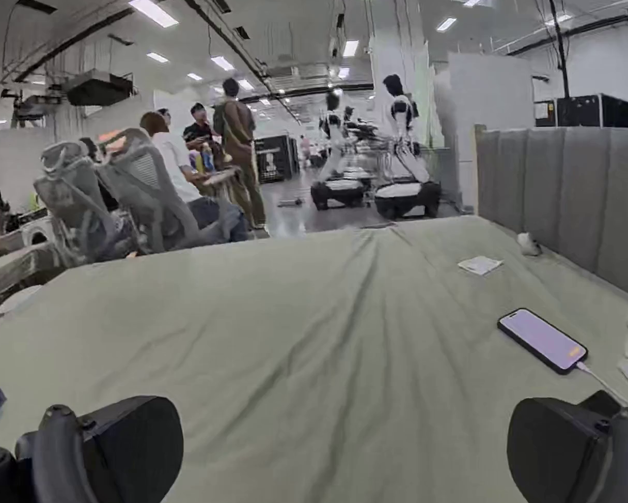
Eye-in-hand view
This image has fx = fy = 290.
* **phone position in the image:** (540,339)
